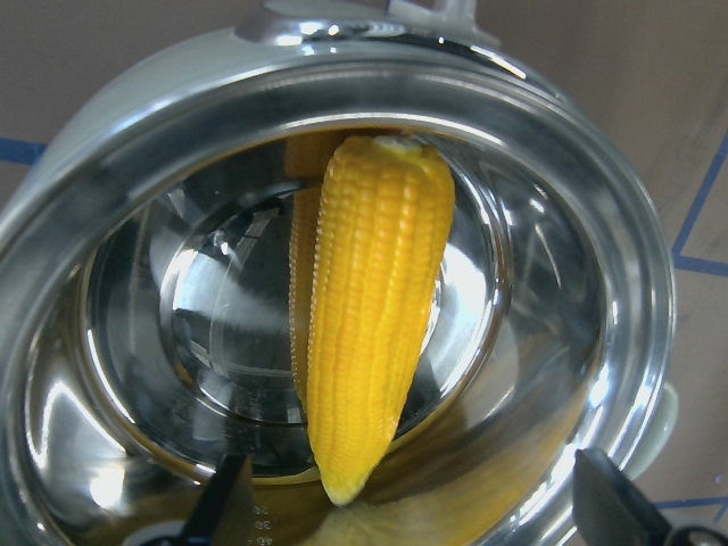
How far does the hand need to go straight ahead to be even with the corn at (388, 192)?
0.023 m
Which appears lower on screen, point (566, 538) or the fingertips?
point (566, 538)
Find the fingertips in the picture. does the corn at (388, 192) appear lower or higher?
higher
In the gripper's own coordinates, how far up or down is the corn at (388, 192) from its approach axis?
0.083 m up
